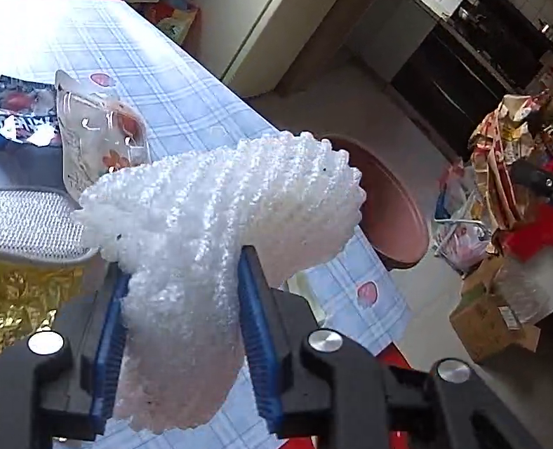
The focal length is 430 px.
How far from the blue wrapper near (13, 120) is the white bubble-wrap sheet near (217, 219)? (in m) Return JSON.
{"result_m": 0.286}
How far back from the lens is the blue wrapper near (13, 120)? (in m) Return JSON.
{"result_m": 0.308}
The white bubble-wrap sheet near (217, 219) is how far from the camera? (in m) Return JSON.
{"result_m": 0.124}
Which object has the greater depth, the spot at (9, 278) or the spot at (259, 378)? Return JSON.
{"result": "spot at (9, 278)"}
